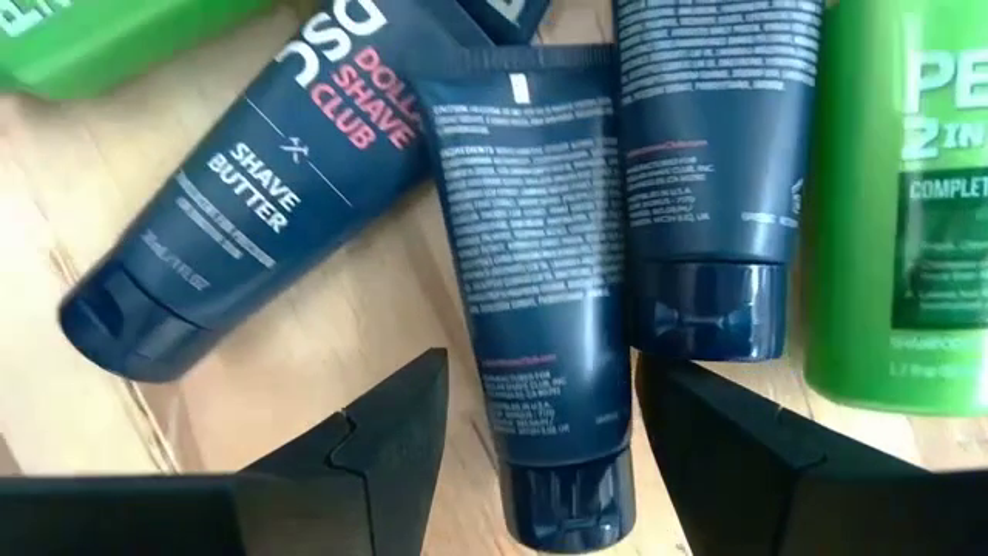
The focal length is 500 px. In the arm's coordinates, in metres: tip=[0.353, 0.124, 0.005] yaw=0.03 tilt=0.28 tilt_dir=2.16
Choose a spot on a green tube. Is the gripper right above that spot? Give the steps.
Green tube: at (903, 203)
Going straight down, the gripper lands at: (552, 364)
Offset right in the picture ≈ 0.059 m
Offset up in the picture ≈ 0.034 m
Picture right, in the arm's axes = (cos(yaw), sin(yaw)) = (cos(0.03), sin(0.03)) = (1.000, 0.030)
Picture up, in the arm's axes = (-sin(yaw), cos(yaw)) = (-0.030, 1.000)
Move = offset right × picture right + offset up × picture up = 0.059 × (1.000, 0.030) + 0.034 × (-0.030, 1.000) = (0.058, 0.036) m
New position = tip + move = (0.353, 0.124) + (0.058, 0.036) = (0.411, 0.160) m
Distance to move = √(0.058² + 0.036²) = 0.068 m
Lined up (within 0.02 m)? 0.068 ≥ 0.02, so no
